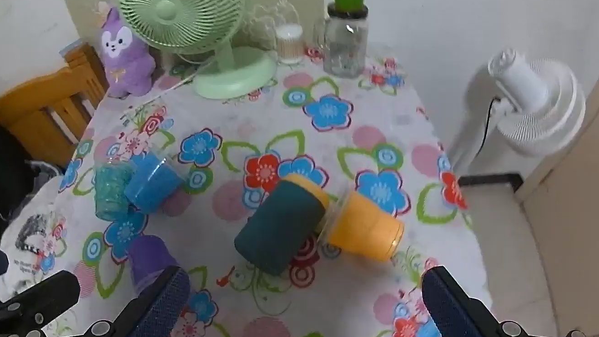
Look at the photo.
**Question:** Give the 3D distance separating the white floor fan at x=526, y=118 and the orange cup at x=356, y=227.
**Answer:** 58.8cm.

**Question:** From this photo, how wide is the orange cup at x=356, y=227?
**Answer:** 5.9cm.

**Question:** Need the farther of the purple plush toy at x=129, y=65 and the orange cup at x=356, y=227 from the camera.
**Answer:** The purple plush toy.

